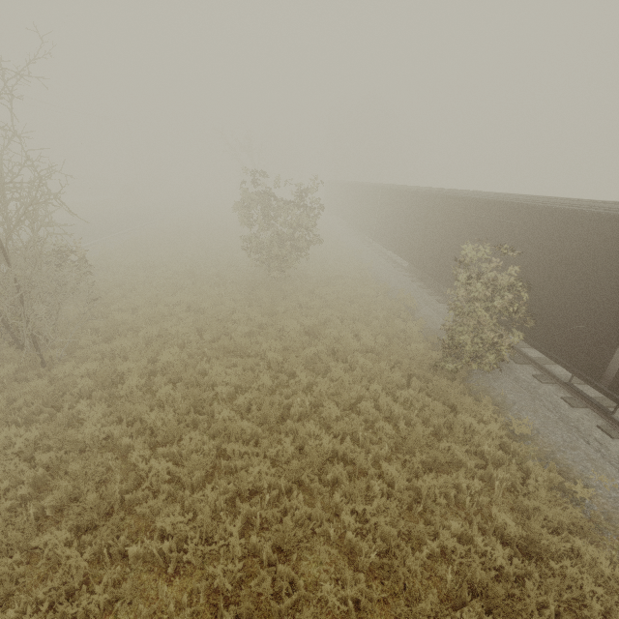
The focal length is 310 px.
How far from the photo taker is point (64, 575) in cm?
456

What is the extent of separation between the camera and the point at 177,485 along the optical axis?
6004mm

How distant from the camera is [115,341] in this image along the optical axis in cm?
994

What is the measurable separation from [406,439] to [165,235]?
77.3 ft

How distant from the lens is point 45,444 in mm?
6301

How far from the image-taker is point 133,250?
1991 centimetres

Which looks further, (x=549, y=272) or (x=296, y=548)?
(x=549, y=272)

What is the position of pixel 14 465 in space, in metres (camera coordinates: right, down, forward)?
(-5.80, 3.07, 6.08)

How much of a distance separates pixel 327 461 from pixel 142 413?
4269 mm

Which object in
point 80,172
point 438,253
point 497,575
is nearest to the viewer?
point 497,575

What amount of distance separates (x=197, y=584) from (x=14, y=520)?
344 centimetres

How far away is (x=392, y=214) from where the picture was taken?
1962cm

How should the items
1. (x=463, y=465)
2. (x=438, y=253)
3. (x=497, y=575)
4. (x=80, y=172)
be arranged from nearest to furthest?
(x=497, y=575), (x=463, y=465), (x=438, y=253), (x=80, y=172)

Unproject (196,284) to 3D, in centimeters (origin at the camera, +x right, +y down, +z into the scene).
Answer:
(-547, -120, 1503)

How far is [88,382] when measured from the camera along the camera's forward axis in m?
7.82

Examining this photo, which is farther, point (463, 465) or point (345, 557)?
point (463, 465)

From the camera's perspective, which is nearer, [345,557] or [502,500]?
[345,557]

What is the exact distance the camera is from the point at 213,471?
6.34 metres

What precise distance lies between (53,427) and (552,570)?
9.66 m

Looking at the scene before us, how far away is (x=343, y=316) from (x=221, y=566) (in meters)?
10.3

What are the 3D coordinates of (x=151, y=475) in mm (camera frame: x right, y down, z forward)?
(-2858, 2998, 5594)

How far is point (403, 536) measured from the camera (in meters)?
5.27

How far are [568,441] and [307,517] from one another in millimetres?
6301
